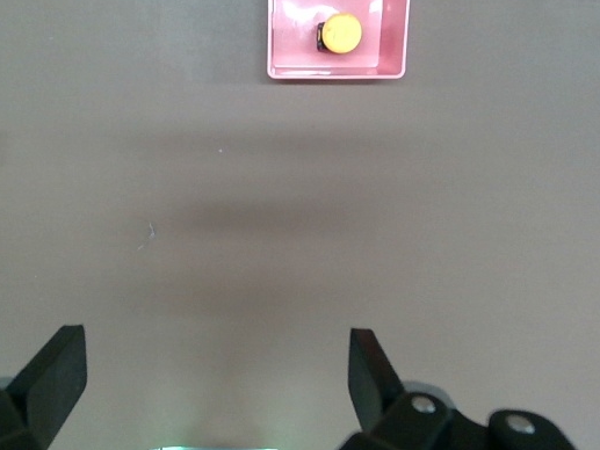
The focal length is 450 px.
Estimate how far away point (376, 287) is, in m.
0.609
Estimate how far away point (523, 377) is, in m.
0.648
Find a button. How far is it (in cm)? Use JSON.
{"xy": [341, 33], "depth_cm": 44.1}
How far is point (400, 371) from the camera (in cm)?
64.3
